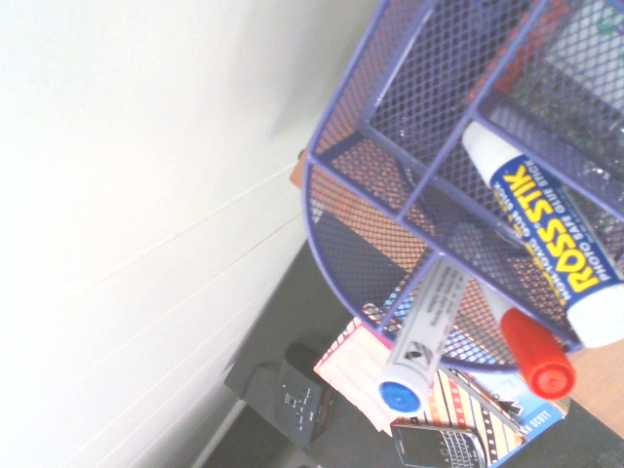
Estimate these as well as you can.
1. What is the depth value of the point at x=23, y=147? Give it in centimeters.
18cm
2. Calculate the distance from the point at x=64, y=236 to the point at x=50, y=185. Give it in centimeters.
3cm
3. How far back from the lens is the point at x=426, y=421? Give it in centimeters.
66cm
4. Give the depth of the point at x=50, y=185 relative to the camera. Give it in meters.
0.20m
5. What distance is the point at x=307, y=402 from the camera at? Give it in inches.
29in
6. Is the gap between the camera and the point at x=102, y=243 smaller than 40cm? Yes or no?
yes
